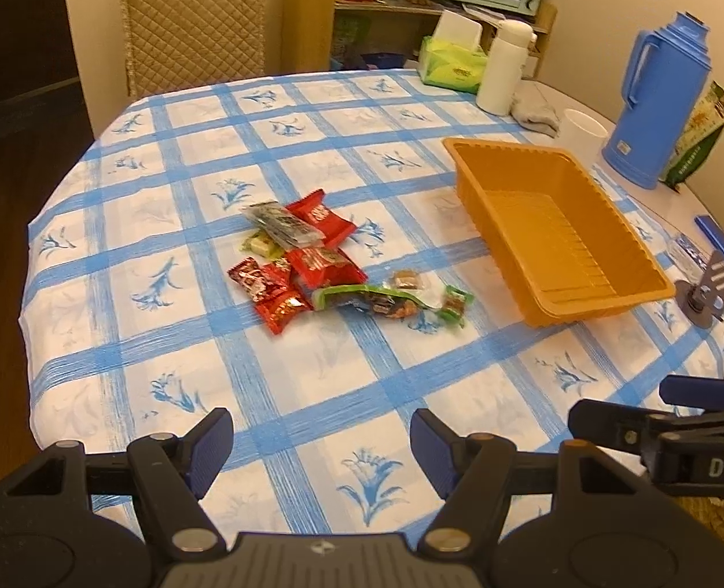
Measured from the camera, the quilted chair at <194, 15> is 100.3 cm away.
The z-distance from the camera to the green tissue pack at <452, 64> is 74.2 cm.
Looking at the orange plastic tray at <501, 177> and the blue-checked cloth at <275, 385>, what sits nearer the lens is the blue-checked cloth.
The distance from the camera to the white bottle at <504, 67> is 67.1 cm.
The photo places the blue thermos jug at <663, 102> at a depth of 57.7 cm.
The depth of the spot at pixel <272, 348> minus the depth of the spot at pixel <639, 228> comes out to -22.7 cm.
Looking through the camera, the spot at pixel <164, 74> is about 107.9 cm away.
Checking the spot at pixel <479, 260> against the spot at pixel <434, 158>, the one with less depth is the spot at pixel <479, 260>.
